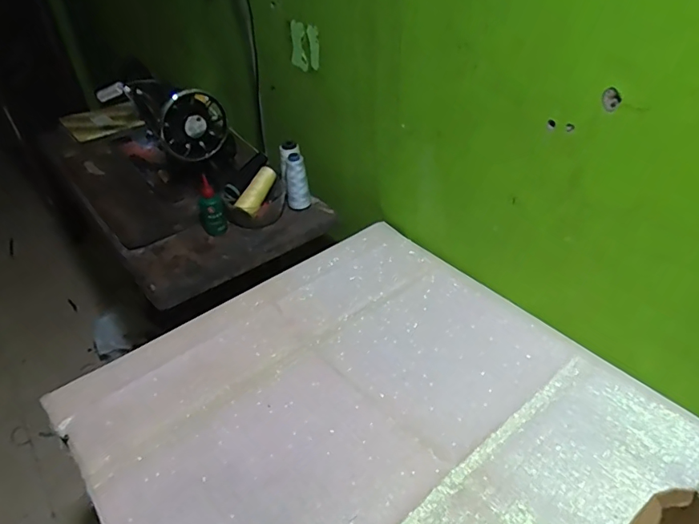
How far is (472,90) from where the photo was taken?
64.7 centimetres

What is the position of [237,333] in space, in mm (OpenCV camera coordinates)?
(-168, 108, 739)

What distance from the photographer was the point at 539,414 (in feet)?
2.000

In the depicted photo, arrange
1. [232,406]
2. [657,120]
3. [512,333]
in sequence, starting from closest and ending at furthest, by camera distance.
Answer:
[657,120] → [232,406] → [512,333]

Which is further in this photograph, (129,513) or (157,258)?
(157,258)

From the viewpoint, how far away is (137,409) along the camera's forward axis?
0.645m

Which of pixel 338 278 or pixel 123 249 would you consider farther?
pixel 123 249

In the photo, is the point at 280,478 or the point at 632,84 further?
the point at 280,478

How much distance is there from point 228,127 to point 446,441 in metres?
0.702

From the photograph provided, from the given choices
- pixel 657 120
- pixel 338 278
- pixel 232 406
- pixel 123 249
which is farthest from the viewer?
pixel 123 249

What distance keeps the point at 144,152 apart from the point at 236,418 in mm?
758

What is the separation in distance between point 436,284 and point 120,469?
0.513 m

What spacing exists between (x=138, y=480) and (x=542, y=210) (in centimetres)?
60.0

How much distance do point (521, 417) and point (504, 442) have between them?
4.3cm

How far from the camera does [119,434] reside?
24.35 inches

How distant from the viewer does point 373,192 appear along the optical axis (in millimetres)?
906

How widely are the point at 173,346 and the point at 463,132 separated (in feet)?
1.697

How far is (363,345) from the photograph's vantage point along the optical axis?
0.710 meters

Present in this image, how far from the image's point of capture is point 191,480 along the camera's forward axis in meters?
0.574

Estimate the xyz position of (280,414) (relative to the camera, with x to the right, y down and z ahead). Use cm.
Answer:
(-8.9, 19.7, 63.5)

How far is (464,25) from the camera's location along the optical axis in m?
0.611

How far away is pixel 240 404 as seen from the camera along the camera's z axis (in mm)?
652

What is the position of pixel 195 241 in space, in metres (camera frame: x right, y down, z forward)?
(-0.282, -0.038, 0.907)
